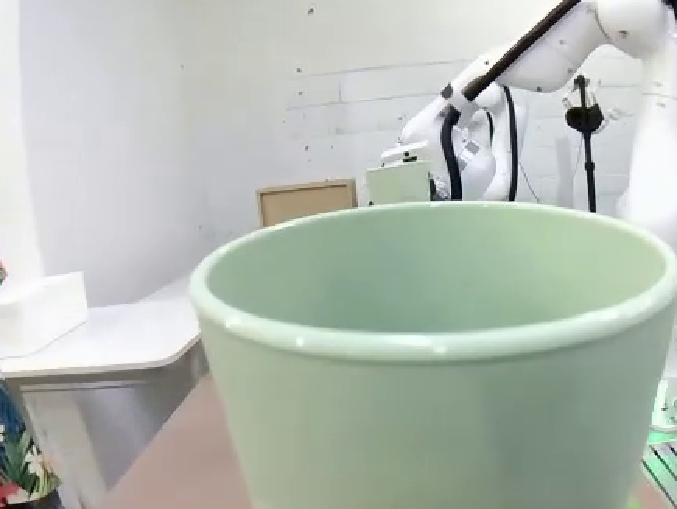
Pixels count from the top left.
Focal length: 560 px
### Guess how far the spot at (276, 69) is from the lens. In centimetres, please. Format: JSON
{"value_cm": 365.5}

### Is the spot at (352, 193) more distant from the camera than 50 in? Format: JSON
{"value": true}

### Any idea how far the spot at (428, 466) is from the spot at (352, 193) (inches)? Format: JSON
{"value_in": 92.9}

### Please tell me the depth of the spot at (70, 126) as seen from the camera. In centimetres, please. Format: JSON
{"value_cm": 212.5}

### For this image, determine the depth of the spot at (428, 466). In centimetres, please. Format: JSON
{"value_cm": 6.1}

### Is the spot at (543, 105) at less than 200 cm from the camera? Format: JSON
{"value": false}

